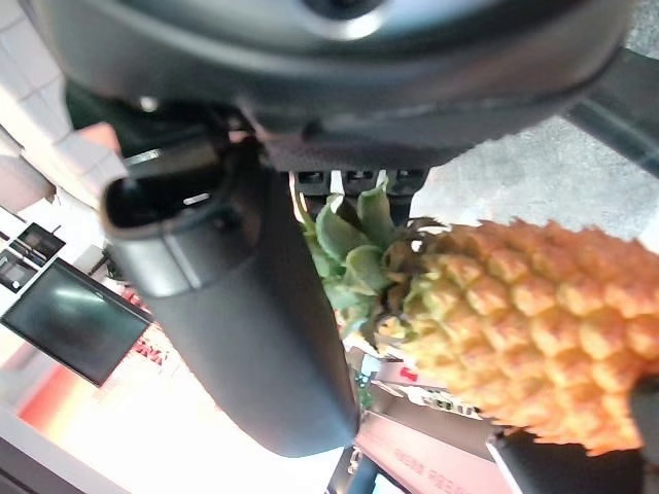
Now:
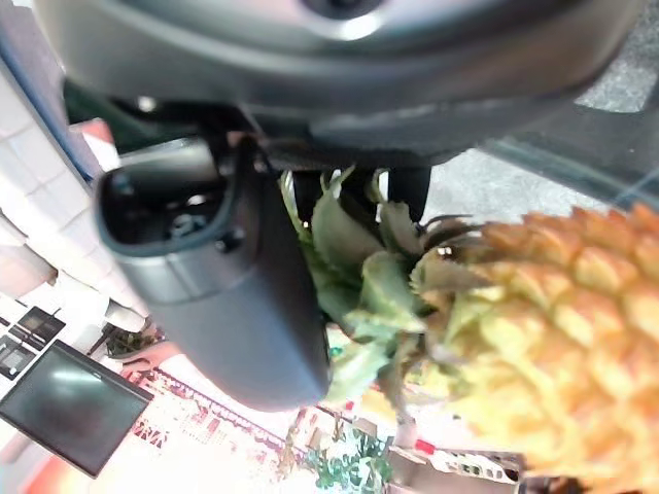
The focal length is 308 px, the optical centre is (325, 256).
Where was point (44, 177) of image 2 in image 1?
[38, 82]
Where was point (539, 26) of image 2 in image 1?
on the gripper
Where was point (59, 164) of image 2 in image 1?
[52, 69]
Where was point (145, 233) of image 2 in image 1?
on the gripper
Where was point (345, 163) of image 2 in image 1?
on the gripper
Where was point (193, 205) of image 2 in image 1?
on the gripper
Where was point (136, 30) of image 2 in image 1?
on the gripper
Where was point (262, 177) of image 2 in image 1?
on the gripper
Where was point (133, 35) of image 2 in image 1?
on the gripper
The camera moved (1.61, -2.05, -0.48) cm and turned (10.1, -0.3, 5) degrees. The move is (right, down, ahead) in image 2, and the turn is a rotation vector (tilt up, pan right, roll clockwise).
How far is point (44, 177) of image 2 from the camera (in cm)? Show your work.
Match in image 1: (38, 82)
Lens distortion: small
Without the rotation = (38, 82) rotated by (-10.1, 0.3, -5) degrees = (50, 171)
Parallax in x = 50 - 44 = 6 px, too small to triangulate
Estimated depth ~ 116.2 cm
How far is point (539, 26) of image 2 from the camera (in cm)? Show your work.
Match in image 1: it moves with the camera, so can't triangulate
Estimated depth ~ 4.1 cm
